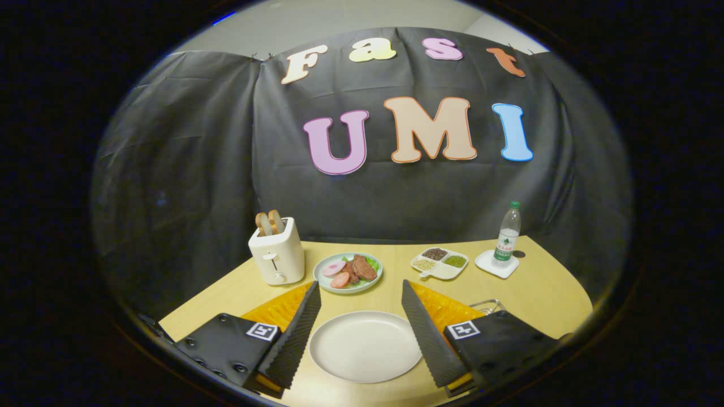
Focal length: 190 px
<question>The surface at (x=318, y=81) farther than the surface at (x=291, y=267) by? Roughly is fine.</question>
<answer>21 centimetres</answer>
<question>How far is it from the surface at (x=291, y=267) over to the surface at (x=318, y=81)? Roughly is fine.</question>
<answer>94 centimetres</answer>
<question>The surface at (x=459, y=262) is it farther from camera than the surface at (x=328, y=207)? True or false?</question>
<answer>false</answer>
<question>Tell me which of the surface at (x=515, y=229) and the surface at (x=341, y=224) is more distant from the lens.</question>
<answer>the surface at (x=341, y=224)</answer>
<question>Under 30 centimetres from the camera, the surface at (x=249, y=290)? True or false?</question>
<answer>false</answer>
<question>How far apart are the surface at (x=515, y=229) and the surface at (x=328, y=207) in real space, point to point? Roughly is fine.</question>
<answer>76 centimetres</answer>
